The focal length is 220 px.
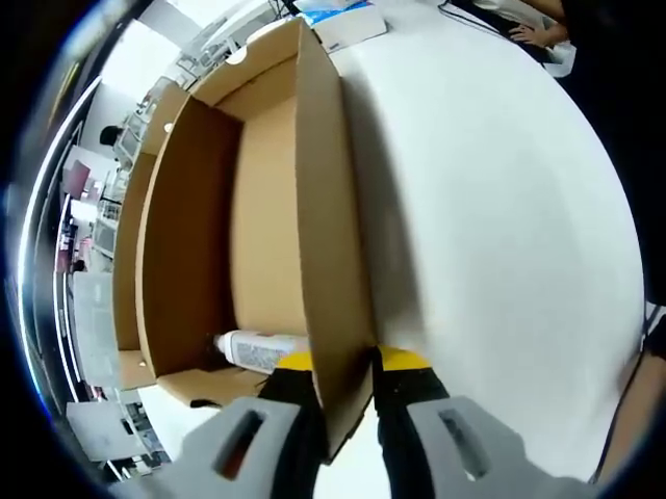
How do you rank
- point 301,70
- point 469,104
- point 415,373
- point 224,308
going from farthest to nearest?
point 224,308, point 469,104, point 301,70, point 415,373

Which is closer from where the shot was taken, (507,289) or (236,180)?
(507,289)

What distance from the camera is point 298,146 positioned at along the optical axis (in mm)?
85

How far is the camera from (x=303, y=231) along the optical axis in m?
0.078

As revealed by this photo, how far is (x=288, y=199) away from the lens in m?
0.188

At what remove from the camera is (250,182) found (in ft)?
0.687

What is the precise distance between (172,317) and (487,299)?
245 mm

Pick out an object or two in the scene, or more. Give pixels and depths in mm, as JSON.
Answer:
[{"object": "shoe box", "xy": [312, 229], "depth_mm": 85}]

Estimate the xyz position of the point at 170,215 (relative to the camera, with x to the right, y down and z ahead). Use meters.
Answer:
(-0.163, -0.034, 0.152)

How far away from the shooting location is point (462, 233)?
0.132 m

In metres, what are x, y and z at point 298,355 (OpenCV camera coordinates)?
(-0.023, 0.048, 0.093)

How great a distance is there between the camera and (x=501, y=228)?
12.2cm

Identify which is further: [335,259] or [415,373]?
[335,259]

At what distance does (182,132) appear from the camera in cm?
15.8

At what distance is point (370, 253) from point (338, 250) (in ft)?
0.166

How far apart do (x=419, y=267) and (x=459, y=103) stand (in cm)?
14.9

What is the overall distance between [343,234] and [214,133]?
0.730 ft

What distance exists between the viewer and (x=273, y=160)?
20.2 cm
